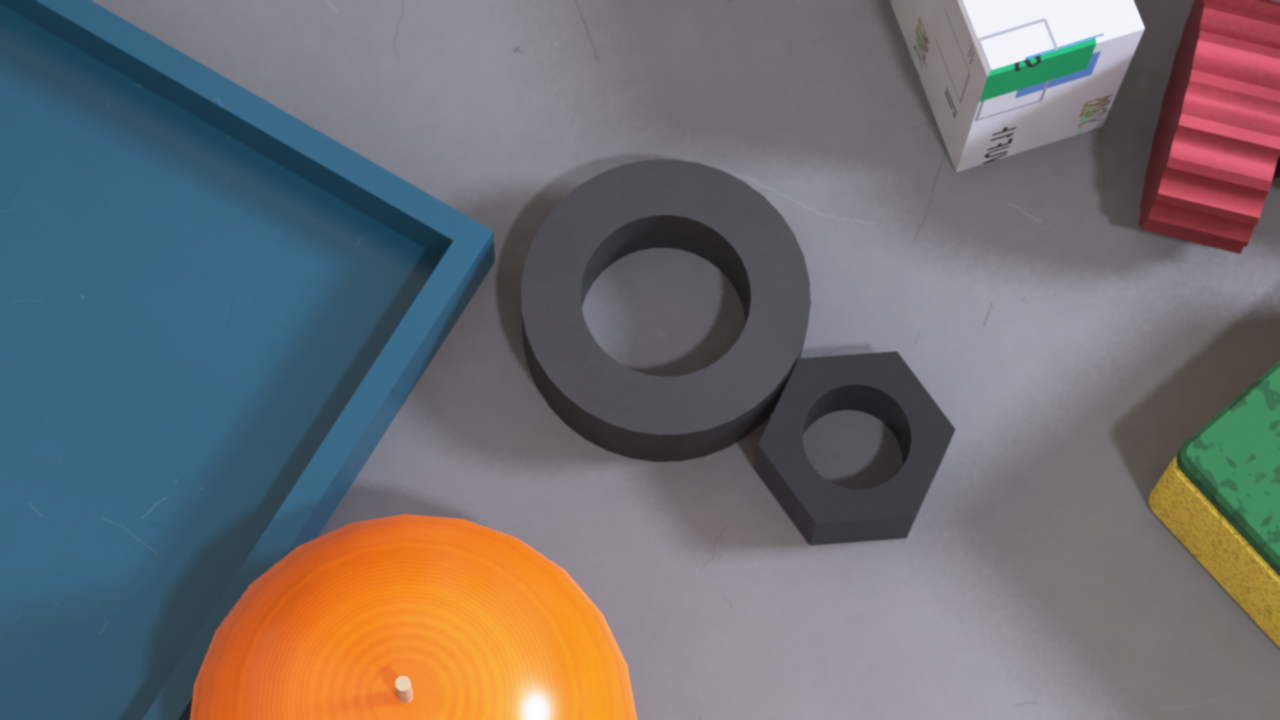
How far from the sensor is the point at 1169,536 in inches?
25.38

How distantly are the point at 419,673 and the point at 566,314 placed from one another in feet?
0.32

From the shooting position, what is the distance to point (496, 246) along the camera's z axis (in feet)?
2.16

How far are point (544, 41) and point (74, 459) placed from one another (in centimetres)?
12.4

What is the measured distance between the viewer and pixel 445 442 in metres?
0.65

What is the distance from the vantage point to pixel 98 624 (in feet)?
2.07

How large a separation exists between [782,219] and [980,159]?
46mm

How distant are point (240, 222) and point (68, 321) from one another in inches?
1.50

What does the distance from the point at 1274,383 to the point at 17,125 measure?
0.805 feet

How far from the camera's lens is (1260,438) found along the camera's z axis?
61.3cm

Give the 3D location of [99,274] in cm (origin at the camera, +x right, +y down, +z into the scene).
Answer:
(-10.4, -1.6, 65.1)

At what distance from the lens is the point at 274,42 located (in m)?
0.67

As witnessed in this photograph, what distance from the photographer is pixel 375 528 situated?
0.58 metres

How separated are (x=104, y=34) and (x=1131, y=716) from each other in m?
0.23

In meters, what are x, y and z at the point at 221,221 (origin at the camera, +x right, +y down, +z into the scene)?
(-0.081, -0.027, 0.655)

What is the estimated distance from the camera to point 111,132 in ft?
2.17

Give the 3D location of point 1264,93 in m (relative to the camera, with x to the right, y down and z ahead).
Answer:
(0.114, -0.049, 0.620)

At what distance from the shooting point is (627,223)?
0.64 meters
